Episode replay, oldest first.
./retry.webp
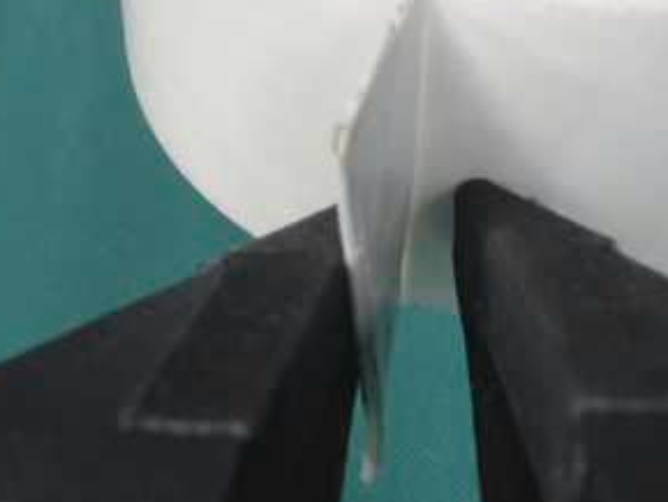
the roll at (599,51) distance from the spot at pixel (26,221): 0.218 meters
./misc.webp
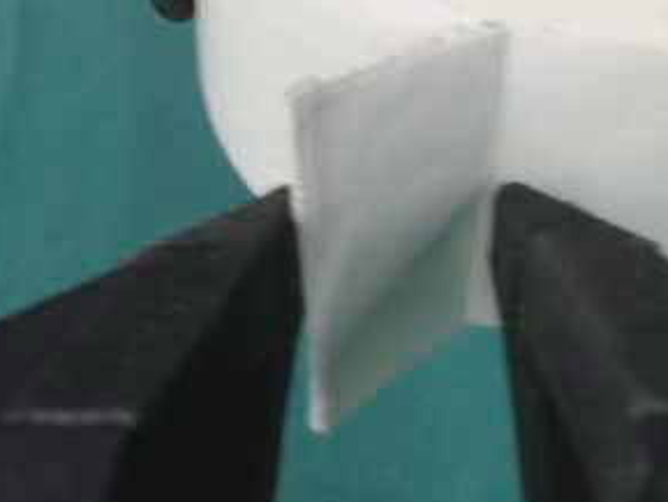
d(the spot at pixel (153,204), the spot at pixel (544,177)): 0.205 meters
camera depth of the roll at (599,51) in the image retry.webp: 0.162 meters
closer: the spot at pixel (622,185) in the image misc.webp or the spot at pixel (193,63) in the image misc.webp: The spot at pixel (622,185) in the image misc.webp
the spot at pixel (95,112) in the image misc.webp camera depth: 0.391 meters
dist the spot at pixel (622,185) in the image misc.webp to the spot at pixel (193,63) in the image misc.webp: 0.237 meters
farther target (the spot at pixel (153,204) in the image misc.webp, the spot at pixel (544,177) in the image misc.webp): The spot at pixel (153,204) in the image misc.webp
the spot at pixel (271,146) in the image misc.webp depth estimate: 0.196 meters
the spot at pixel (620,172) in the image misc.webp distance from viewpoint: 0.178 meters
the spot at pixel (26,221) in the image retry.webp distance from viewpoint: 0.356 meters
